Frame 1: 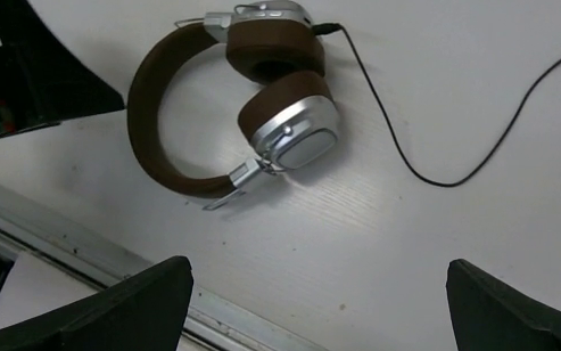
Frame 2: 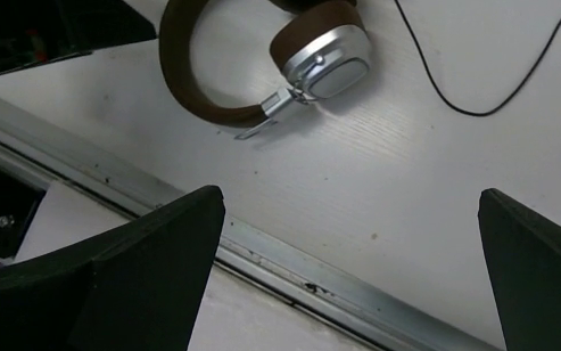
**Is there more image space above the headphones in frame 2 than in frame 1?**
no

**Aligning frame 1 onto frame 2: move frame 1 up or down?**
up

